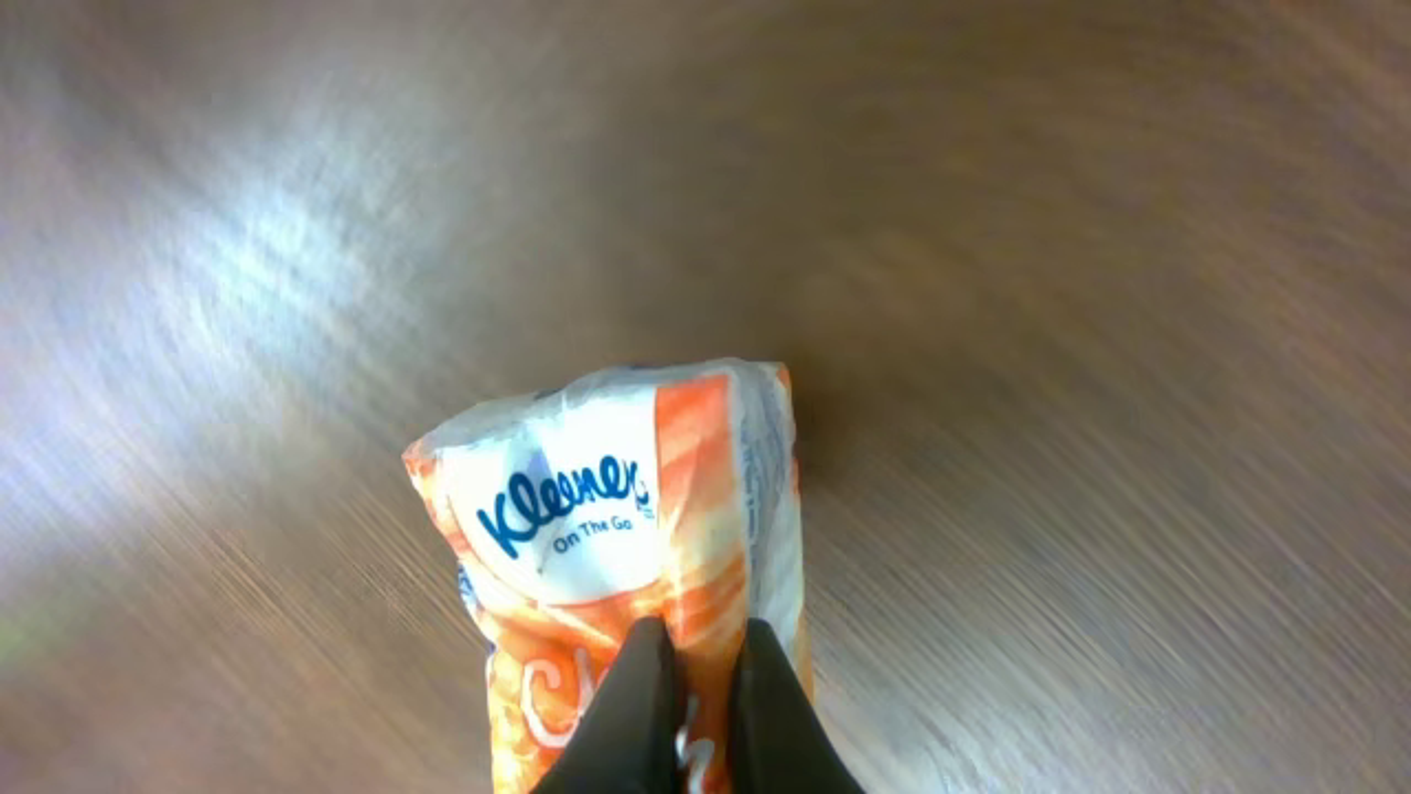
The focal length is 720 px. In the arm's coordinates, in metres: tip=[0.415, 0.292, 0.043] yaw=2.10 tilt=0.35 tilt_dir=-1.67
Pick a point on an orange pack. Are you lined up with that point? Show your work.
Orange pack: at (609, 486)
Where the gripper would land: (697, 657)
Offset right in the image ≈ -0.012 m
Offset up in the image ≈ 0.023 m
Image right, in the arm's axes = (cos(yaw), sin(yaw)) = (cos(2.10), sin(2.10)) = (-0.505, 0.863)
Image up, in the arm's axes = (-sin(yaw), cos(yaw)) = (-0.863, -0.505)
Move = offset right × image right + offset up × image up = -0.012 × (-0.505, 0.863) + 0.023 × (-0.863, -0.505) = (-0.014, -0.022) m
Target = tip + move = (0.415, 0.292) + (-0.014, -0.022) = (0.401, 0.270) m
Length of the move = √((-0.014)² + (-0.022)²) = 0.026 m
Lined up (within 0.02 m)? 0.026 ≥ 0.02, so no
